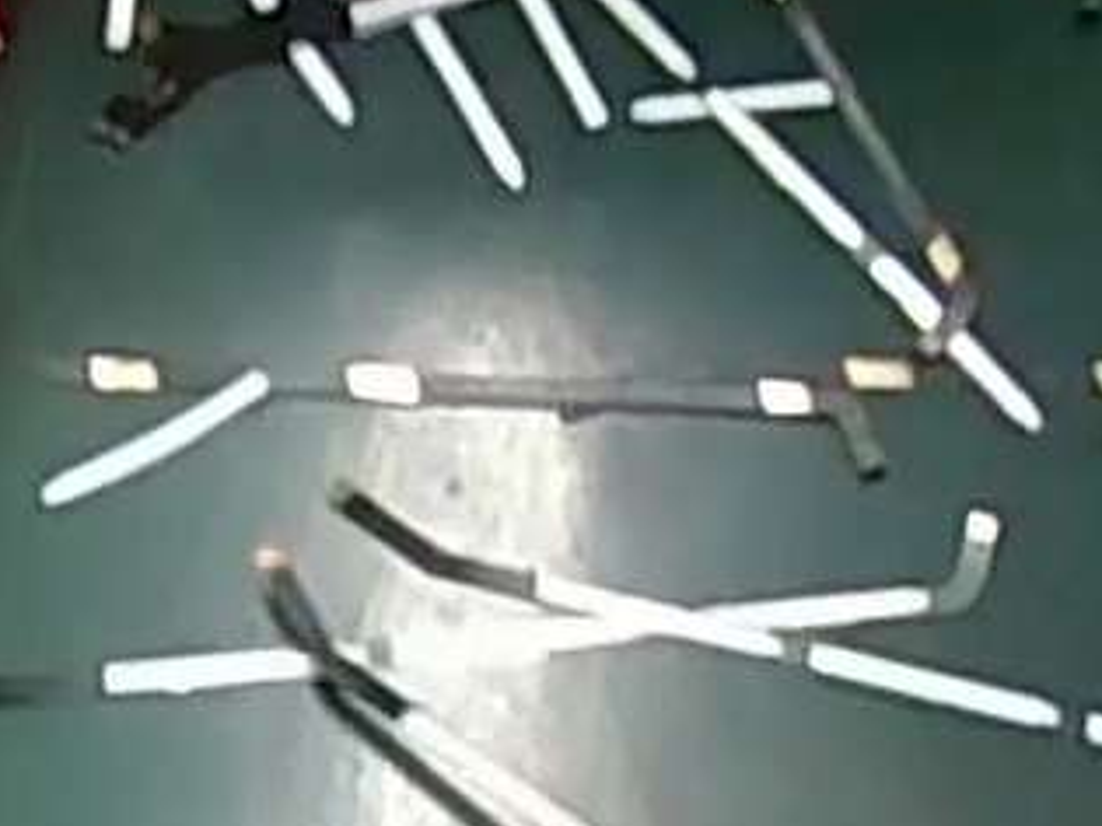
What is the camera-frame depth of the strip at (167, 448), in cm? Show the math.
Edge pixels: (40, 507), (270, 382)
Actual size across the line of sight ~ 3.4 cm
Size in pixels = sqrt((270 - 40)**2 + (507 - 382)**2) = 262 px
Focal length ~ 2420 px
Distance = focal length * actual size / size in pixels = 2420 * 3.4 / 262 = 31.4 cm
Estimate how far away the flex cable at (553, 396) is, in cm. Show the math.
Edge pixels: (77, 386), (920, 386)
Actual size across the line of sight ~ 11.2 cm
Size in pixels = 920 - 77 = 843 px
Distance = focal length * actual size / size in pixels = 2420 * 11.2 / 843 = 32.2 cm
